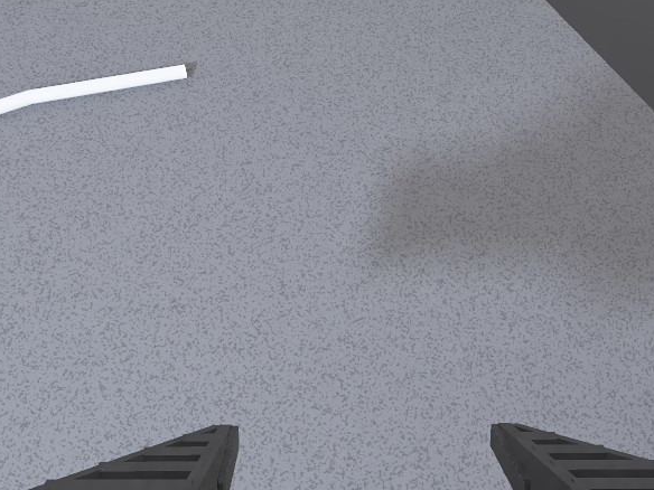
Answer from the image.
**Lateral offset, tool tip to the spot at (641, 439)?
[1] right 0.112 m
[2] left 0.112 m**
1

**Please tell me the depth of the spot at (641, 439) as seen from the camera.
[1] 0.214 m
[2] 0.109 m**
1

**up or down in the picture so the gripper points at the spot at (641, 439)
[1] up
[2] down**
2

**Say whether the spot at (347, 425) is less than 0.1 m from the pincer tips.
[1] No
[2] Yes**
2

